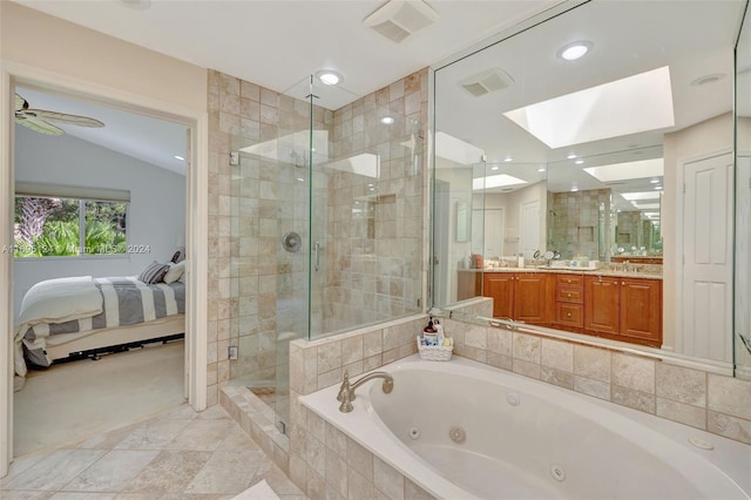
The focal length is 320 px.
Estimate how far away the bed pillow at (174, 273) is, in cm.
424.2
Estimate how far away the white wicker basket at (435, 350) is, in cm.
201.2
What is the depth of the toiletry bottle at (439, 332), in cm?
213.3
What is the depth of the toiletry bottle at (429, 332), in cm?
209.4
